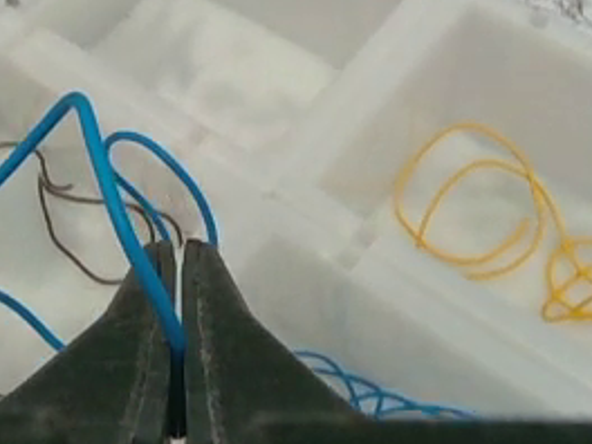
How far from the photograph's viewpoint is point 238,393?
0.278ft

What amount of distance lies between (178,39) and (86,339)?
350 mm

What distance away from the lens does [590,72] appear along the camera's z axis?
12.87 inches

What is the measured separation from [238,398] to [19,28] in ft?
0.958

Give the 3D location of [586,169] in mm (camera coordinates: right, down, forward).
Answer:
(111, -21, 356)

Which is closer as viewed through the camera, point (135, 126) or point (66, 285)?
point (135, 126)

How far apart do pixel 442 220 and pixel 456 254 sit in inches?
0.62

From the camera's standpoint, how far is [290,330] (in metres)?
0.332

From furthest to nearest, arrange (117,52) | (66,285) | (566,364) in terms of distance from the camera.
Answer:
(117,52) → (66,285) → (566,364)

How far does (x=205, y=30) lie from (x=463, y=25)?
0.145 meters

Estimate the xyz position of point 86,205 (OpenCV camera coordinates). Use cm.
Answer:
(-9.3, -0.7, 38.4)

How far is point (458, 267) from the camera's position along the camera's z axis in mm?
366

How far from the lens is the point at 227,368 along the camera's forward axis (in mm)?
92

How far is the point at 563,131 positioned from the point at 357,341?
0.386ft

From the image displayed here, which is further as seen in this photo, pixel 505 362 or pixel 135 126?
pixel 135 126

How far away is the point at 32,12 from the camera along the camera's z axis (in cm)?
38.8

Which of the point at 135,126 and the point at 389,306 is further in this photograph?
the point at 135,126

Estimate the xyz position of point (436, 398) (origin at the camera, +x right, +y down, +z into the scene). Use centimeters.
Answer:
(4.5, 5.7, 30.3)

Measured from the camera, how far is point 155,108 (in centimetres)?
31.8

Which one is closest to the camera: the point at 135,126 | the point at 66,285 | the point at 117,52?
the point at 135,126

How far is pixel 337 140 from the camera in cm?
30.9

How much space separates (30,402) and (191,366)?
19 mm

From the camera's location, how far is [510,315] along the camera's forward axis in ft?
0.905
